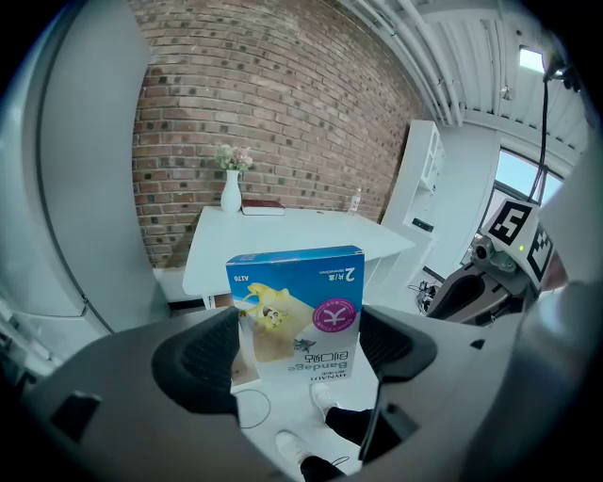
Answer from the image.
**is the camera less than 44mm away from the spot at 296,316**
No.

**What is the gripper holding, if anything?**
A box of bandages

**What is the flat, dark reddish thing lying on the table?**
It looks like a closed book with a dark reddish cover.

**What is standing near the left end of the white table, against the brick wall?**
A white vase of flowers

**How far away does point 346,126 sit from the point where this was shot?**
I'd say 911mm.

**Is point 272,200 farther from the camera than point 419,220?**
No.

